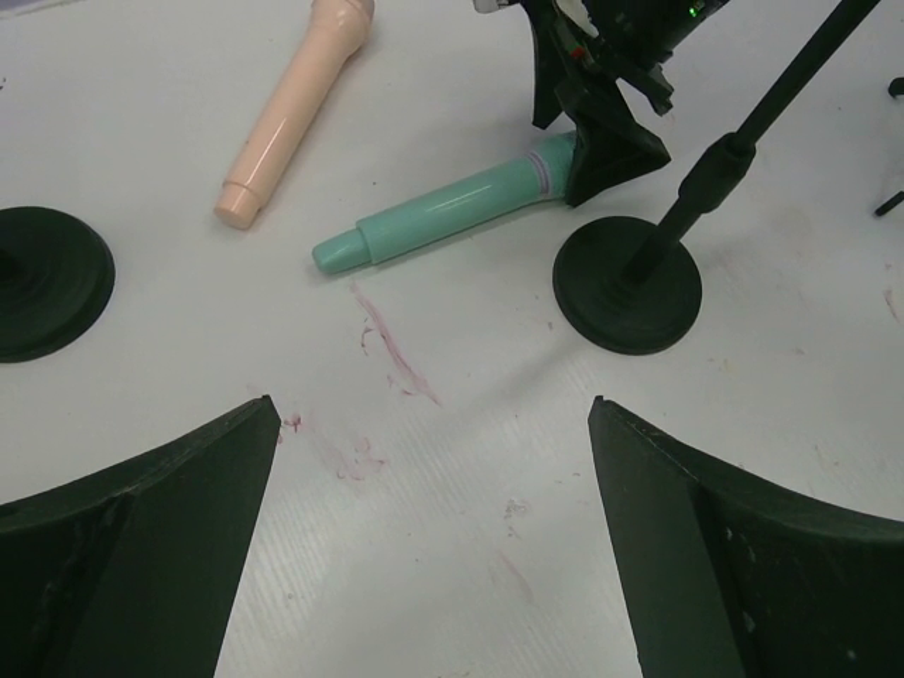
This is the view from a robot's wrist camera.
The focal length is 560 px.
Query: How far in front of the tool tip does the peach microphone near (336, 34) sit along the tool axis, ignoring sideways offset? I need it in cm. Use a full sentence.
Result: To be level with the peach microphone near (336, 34), the gripper must still advance 38.2cm.
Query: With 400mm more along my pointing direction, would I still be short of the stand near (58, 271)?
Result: No.
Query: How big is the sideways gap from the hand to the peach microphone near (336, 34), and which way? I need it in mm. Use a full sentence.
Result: The lateral offset of the peach microphone near (336, 34) from the gripper fingertips is 87mm left.
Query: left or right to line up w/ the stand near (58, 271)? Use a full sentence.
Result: To reach the stand near (58, 271), the hand has to go left.
